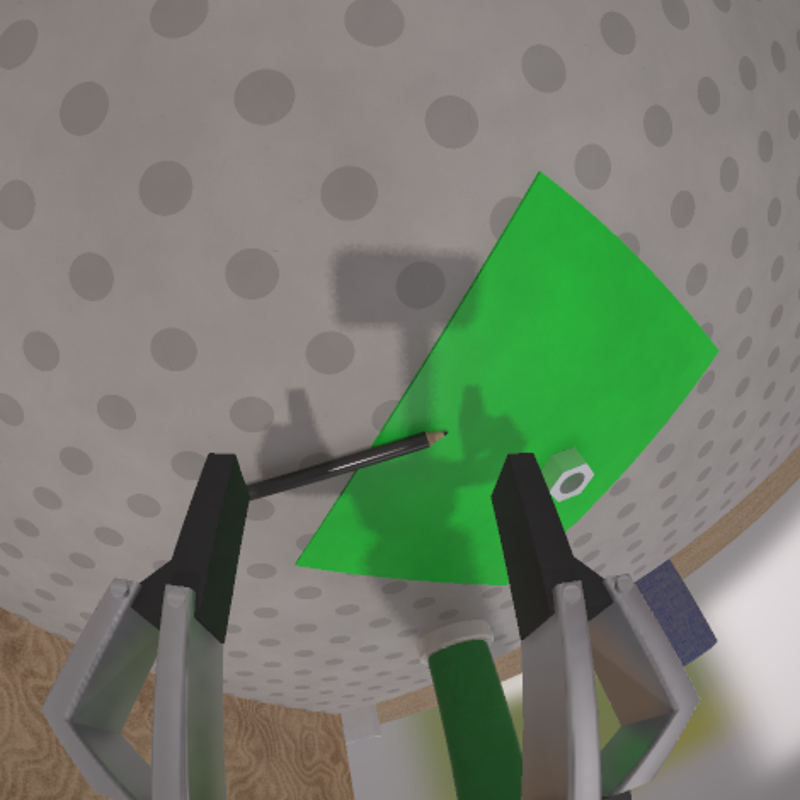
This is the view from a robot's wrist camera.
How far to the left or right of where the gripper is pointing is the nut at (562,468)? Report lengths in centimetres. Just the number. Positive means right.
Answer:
+12.8
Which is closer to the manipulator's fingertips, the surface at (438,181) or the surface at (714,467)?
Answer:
surface at (438,181)
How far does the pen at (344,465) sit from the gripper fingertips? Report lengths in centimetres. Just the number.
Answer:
10.3
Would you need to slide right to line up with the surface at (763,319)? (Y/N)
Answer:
Y
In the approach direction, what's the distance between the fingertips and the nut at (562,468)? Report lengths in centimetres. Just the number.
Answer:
8.0
